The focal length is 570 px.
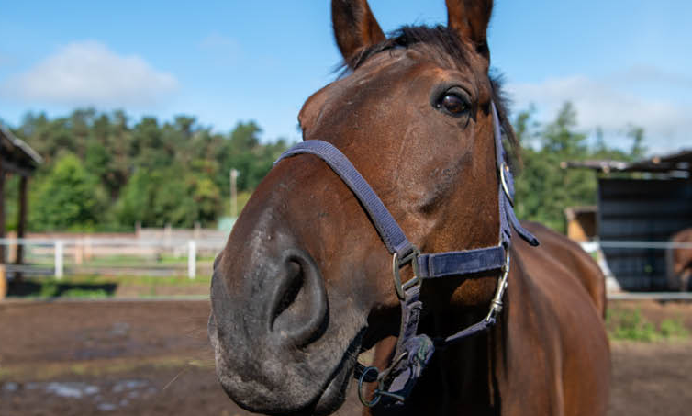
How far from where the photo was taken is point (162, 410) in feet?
17.6

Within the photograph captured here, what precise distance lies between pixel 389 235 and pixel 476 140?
50 cm

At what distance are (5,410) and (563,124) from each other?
26937 mm

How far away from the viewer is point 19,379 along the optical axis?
20.6 feet

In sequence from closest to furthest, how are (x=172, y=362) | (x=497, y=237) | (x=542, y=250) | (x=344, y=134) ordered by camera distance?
(x=344, y=134) < (x=497, y=237) < (x=542, y=250) < (x=172, y=362)

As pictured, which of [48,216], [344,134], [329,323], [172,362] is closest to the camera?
[329,323]

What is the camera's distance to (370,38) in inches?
73.3

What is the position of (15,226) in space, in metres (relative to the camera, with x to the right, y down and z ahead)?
(-21.32, 1.18, 35.86)

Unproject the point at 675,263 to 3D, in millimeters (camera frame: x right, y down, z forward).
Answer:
(7752, 1283, 13600)

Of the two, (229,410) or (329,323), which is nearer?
(329,323)

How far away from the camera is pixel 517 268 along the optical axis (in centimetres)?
210

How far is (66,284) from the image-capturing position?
15203 millimetres

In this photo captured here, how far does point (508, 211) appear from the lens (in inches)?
67.1

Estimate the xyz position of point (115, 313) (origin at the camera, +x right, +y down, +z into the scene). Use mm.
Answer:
(-4427, 2020, 10794)

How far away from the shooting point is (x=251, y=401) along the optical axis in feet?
3.53

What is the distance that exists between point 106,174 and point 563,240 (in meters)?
63.7

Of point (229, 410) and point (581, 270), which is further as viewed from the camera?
point (229, 410)

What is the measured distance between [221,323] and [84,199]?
4489 cm

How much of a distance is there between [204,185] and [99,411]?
43349 mm

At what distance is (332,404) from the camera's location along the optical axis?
113 cm

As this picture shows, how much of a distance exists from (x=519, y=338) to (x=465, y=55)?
1.01m

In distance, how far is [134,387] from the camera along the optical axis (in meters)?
6.08

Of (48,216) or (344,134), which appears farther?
(48,216)
